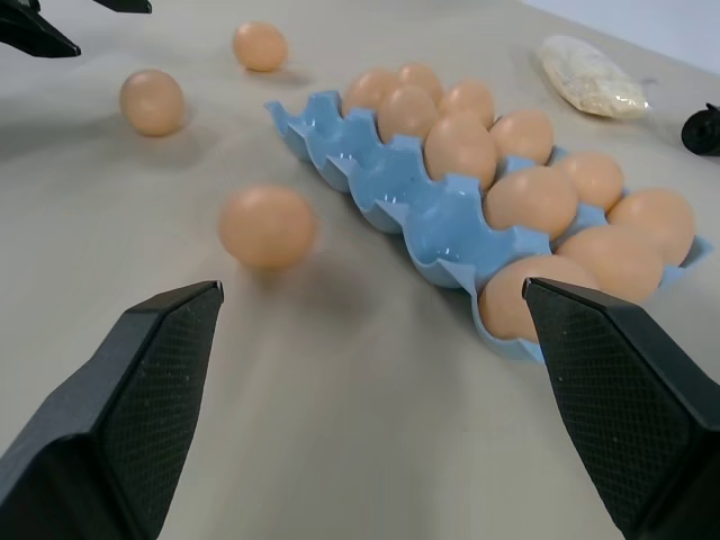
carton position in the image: 383,187
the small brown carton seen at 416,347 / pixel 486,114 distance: Not visible.
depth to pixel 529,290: 104 mm.
